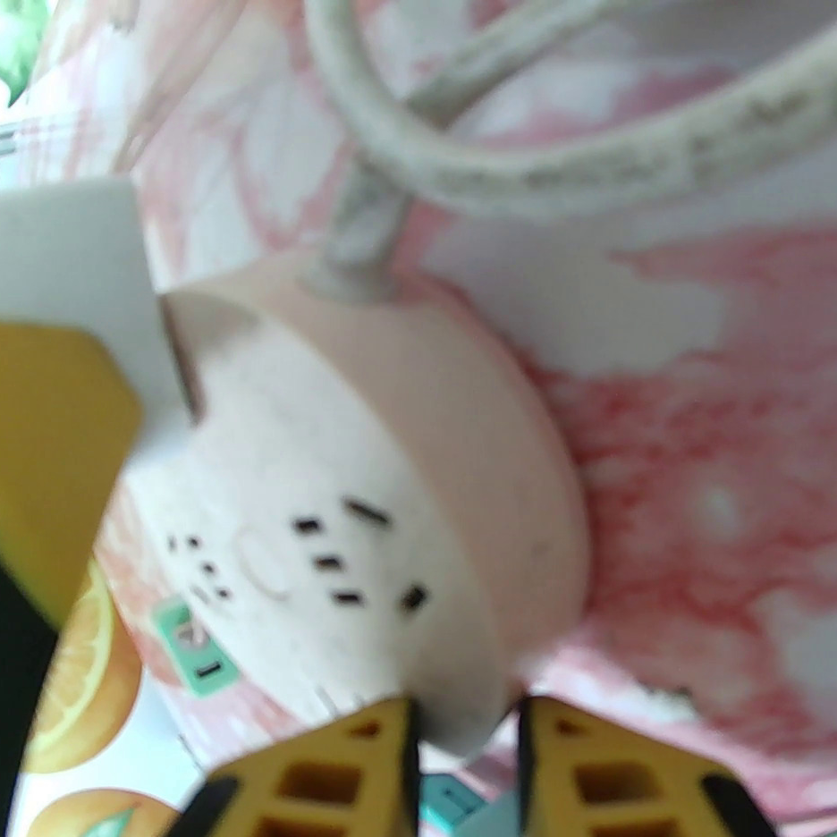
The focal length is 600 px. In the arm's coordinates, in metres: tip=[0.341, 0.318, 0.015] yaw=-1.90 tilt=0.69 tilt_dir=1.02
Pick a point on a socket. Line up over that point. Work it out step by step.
Socket: pixel (366, 482)
Going straight down, the gripper lands at: (486, 731)
Offset right in the picture ≈ -0.011 m
Offset up in the picture ≈ 0.046 m
Picture right, in the arm's axes = (cos(yaw), sin(yaw)) = (cos(-1.90), sin(-1.90)) = (-0.323, -0.946)
Picture up, in the arm's axes = (-sin(yaw), cos(yaw)) = (0.946, -0.323)
Move = offset right * picture right + offset up * picture up = -0.011 * (-0.323, -0.946) + 0.046 * (0.946, -0.323) = (0.047, -0.004) m
Goal = tip + move = (0.341, 0.318) + (0.047, -0.004) = (0.388, 0.314) m
Length of the move = sqrt(0.047^2 + (-0.004)^2) = 0.047 m
Lined up before moving (within 0.02 m)? 0.047 >= 0.02, so no
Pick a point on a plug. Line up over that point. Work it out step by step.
Plug: pixel (53, 241)
Going straight down, the gripper lands at: (486, 731)
Offset right in the picture ≈ -0.051 m
Offset up in the picture ≈ 0.081 m
Picture right, in the arm's axes = (cos(yaw), sin(yaw)) = (cos(-1.90), sin(-1.90)) = (-0.323, -0.946)
Picture up, in the arm's axes = (-sin(yaw), cos(yaw)) = (0.946, -0.323)
Move = offset right * picture right + offset up * picture up = -0.051 * (-0.323, -0.946) + 0.081 * (0.946, -0.323) = (0.093, 0.022) m
Goal = tip + move = (0.341, 0.318) + (0.093, 0.022) = (0.434, 0.340) m
Length of the move = sqrt(0.093^2 + 0.022^2) = 0.096 m
Lined up before moving (within 0.02 m)? 0.096 >= 0.02, so no
